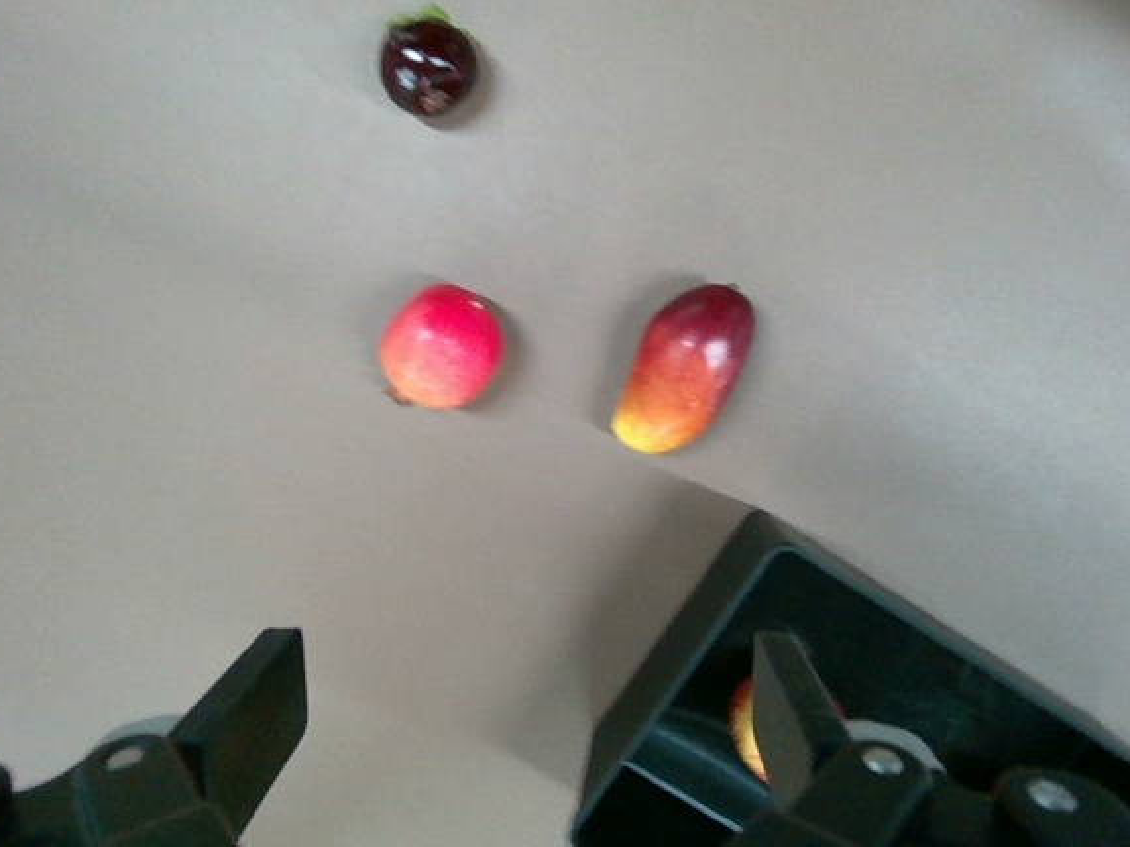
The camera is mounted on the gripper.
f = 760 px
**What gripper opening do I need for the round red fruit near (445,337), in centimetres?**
7.3

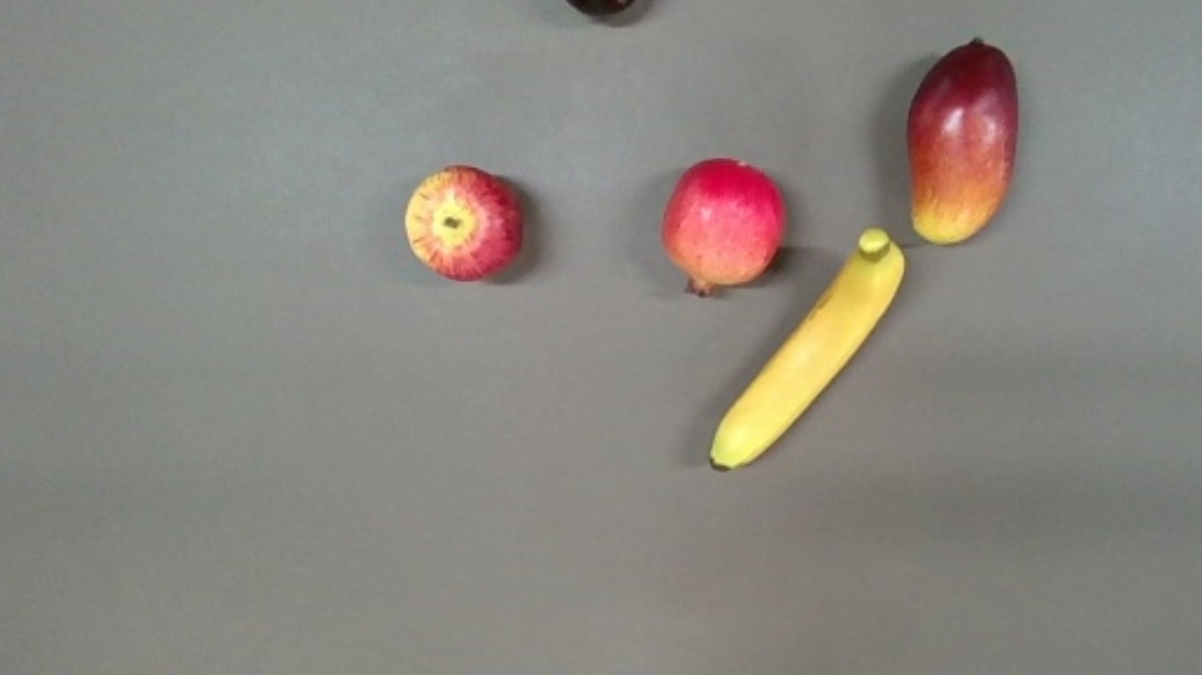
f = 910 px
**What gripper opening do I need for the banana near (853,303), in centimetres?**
4.0

